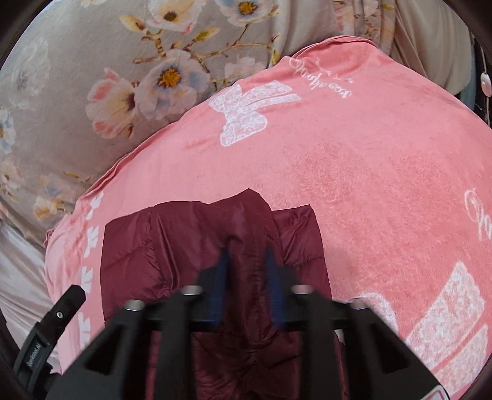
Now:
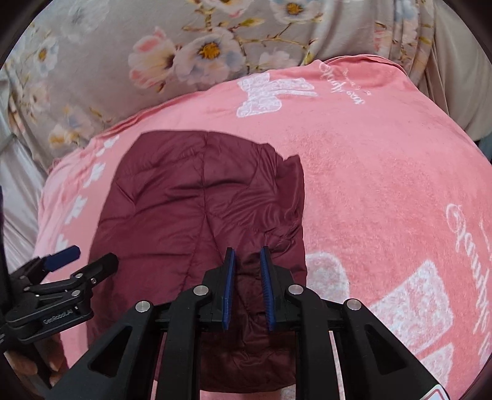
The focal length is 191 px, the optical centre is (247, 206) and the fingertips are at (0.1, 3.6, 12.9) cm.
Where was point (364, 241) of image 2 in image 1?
[401, 267]
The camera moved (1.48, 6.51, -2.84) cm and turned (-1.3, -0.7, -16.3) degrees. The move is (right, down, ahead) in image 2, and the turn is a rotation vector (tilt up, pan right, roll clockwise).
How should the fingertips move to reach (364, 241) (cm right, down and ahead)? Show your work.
In image 1: (401, 267)
Lens distortion: too large to triangulate
Depth by eye ≈ 16.8 cm
Right of the camera ≈ 12.0 cm
Down from the camera ≈ 3.5 cm
Offset = (right, down, depth) - fingertips = (12.0, 3.5, 16.8) - (0.1, 3.6, 12.9) = (11.9, -0.1, 3.9) cm
Is that point where the fingertips would close? no
